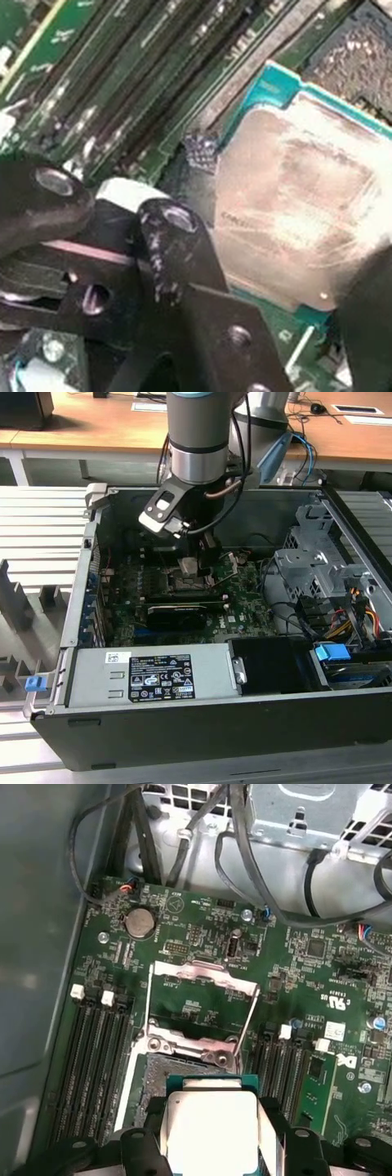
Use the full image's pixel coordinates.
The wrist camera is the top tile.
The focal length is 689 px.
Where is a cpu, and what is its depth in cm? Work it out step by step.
Location: (306, 192)
Opposite edges: (218, 151), (385, 246)
Size in pixels = sqrt((385 - 218)^2 + (246 - 151)^2) = 192 px
True size: about 4.2 cm
Distance from the camera = focal length * true size / size in pixels = 689 * 4.2 / 192 = 15.1 cm
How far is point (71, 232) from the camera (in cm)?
10.4
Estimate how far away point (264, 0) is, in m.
0.178
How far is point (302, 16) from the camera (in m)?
0.183
